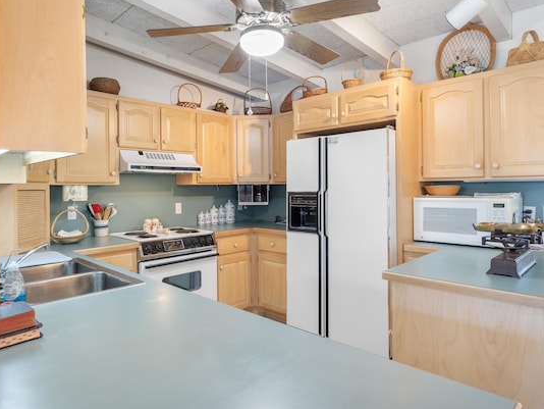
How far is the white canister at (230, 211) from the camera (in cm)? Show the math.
Edges: (229, 199), (230, 223)
Physical size ≈ 29.0 cm
Size in pixels = √((230 − 229)² + (223 − 199)²) = 24 px
Focal length ≈ 360 px
Distance from the camera = focal length × physical size ÷ size in pixels = 360 × 29.0 ÷ 24 = 435.0 cm
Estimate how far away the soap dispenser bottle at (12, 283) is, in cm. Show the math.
Edges: (14, 261), (14, 301)
Physical size ≈ 15.1 cm
Size in pixels = 301 − 261 = 40 px
Distance from the camera = focal length × physical size ÷ size in pixels = 360 × 15.1 ÷ 40 = 135.9 cm
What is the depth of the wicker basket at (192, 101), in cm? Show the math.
Edges: (189, 82), (189, 108)
Physical size ≈ 27.7 cm
Size in pixels = 108 − 82 = 26 px
Distance from the camera = focal length × physical size ÷ size in pixels = 360 × 27.7 ÷ 26 = 383.5 cm
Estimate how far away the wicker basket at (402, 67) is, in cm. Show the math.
Edges: (379, 74), (412, 74)
Physical size ≈ 25.4 cm
Size in pixels = 412 − 379 = 33 px
Distance from the camera = focal length × physical size ÷ size in pixels = 360 × 25.4 ÷ 33 = 277.1 cm
